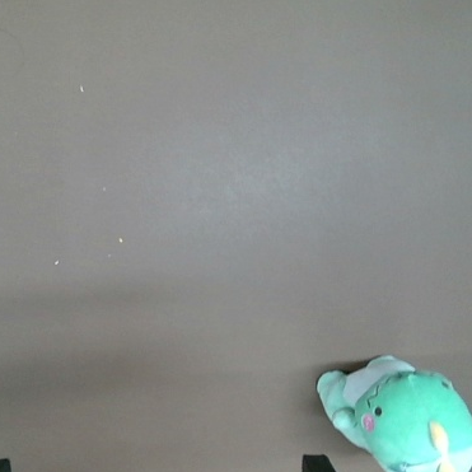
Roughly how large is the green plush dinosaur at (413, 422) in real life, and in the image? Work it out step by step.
True size ~ 15.0 cm
Opposite edges: (355, 371), (469, 471)
Apparent size = sqrt((469 - 355)**2 + (471 - 371)**2) = 152 px
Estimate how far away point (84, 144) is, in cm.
56.6
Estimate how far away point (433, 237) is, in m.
0.587
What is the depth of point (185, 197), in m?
0.577
